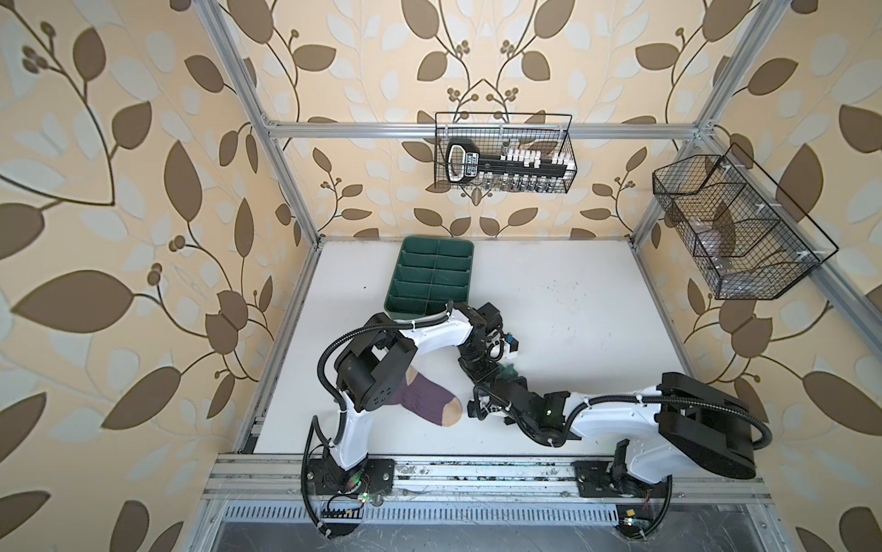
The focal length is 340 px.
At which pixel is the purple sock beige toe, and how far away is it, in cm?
(427, 398), 86.0 cm
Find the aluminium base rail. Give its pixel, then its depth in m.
(225, 478), 0.763 m
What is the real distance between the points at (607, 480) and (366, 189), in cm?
102.4
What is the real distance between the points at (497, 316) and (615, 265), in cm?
59.2
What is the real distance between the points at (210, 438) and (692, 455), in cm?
91.7
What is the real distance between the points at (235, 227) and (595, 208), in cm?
108.4
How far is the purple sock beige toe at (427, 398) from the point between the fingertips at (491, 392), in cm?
16.2
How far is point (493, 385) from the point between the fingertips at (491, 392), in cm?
2.8
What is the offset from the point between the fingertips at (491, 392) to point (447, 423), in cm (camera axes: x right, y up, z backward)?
-11.0, -6.6, 3.0
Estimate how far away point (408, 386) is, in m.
0.877
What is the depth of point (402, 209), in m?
1.161
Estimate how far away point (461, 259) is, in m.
1.090
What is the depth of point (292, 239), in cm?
115.2
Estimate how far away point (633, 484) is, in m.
0.639
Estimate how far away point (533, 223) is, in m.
1.207
